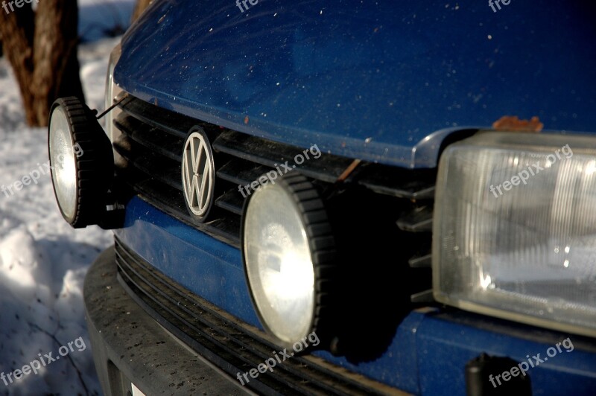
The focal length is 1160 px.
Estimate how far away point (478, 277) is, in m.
1.199
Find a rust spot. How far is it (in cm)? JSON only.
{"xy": [518, 124], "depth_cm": 117.5}
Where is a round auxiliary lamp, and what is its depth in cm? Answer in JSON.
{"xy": [289, 258], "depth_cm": 127.8}
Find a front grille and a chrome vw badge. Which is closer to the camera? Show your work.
Front grille: pixel (350, 199), depth ≈ 125.3 cm
Chrome vw badge: pixel (197, 173), depth ≈ 149.0 cm
Depths: 125.3 < 149.0
Closer: front grille
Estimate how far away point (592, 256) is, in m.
1.135
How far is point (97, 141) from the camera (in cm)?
161.7
